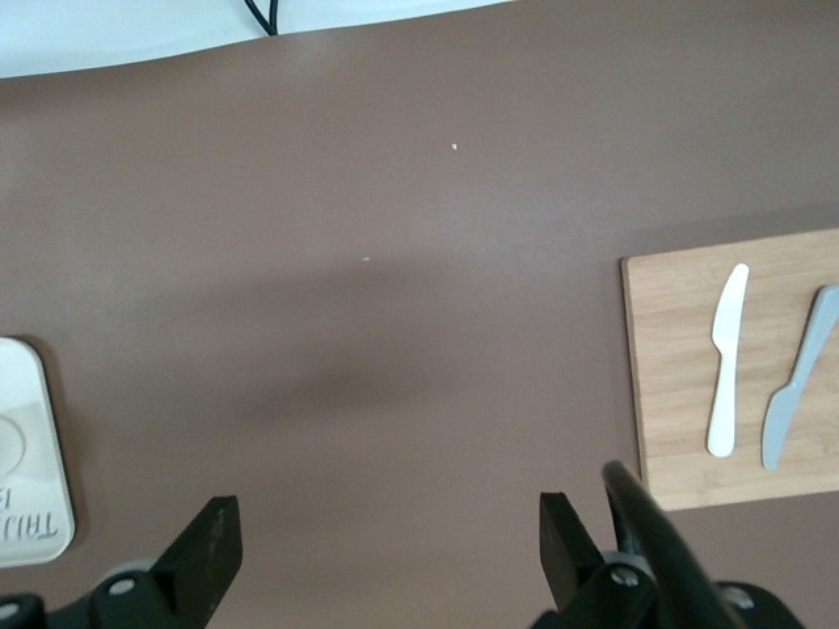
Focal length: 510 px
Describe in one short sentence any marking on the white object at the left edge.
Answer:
It has grey lettering that appears upside down, below a circular outline.
to reach the white knife seen at (725, 361) do the jaws go right? True or false?
Answer:
True
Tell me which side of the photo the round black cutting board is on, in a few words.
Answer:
Right side, but it's light wood with straight edges.
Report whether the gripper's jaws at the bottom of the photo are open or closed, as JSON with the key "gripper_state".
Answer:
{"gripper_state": "open"}
